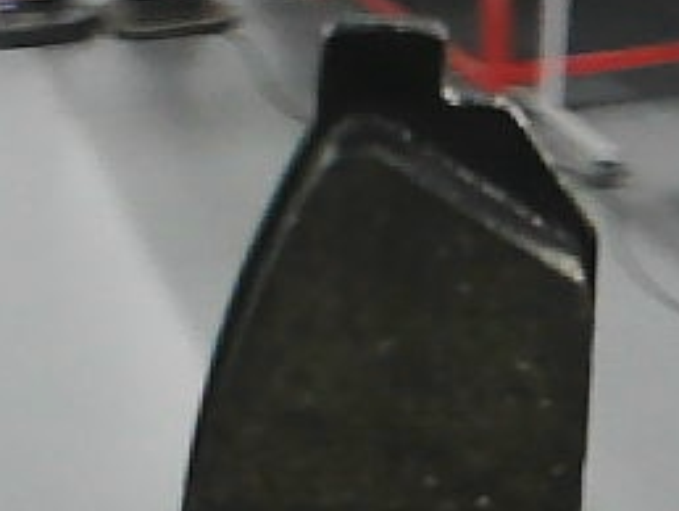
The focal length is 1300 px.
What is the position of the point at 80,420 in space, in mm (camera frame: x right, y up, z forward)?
(-401, -255, 2013)

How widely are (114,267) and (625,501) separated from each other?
1.09 m

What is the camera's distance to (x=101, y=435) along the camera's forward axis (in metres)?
1.98

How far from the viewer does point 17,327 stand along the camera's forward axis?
89.22 inches

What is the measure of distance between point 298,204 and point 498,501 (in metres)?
0.03

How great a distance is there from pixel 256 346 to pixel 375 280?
1.2 centimetres

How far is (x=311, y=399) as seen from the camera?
118 mm

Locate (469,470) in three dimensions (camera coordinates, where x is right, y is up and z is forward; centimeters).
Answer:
(1.2, -2.0, 11.8)

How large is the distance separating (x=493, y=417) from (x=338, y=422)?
1.4 cm

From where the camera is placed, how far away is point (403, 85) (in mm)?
123

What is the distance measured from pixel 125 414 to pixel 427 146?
6.411 feet

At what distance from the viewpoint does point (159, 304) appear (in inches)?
92.22

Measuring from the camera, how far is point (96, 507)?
5.975 feet

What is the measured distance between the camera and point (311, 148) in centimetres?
11.9

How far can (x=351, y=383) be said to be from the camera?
0.385 ft

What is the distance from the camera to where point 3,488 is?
6.096ft

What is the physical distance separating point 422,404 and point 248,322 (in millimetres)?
17

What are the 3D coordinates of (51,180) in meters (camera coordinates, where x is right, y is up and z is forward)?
(-0.624, 0.161, 2.841)
